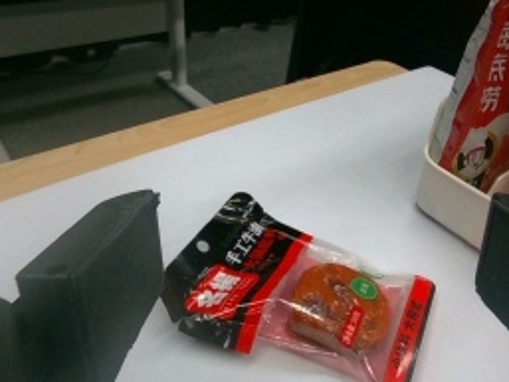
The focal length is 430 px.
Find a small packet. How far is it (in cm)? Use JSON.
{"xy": [262, 284], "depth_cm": 26.1}
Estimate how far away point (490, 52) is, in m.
0.271
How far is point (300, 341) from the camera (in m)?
0.244
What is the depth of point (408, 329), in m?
0.255
